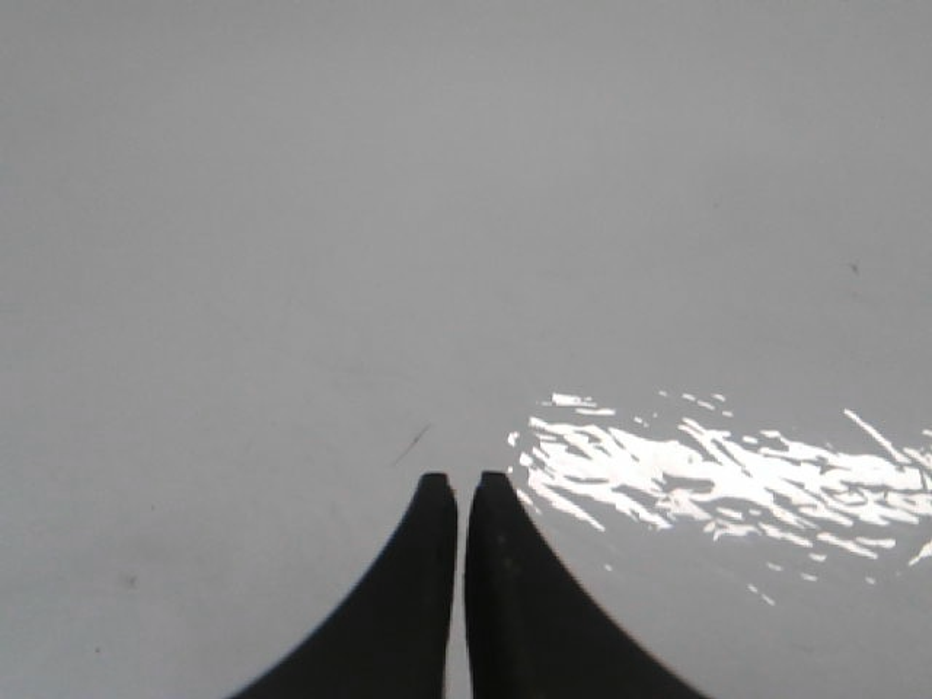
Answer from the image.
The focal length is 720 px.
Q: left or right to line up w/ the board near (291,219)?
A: Left
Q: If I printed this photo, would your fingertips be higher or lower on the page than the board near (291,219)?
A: Lower
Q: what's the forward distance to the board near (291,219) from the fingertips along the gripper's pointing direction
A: Approx. 17.9 centimeters
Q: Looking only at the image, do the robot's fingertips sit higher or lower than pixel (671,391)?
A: Lower
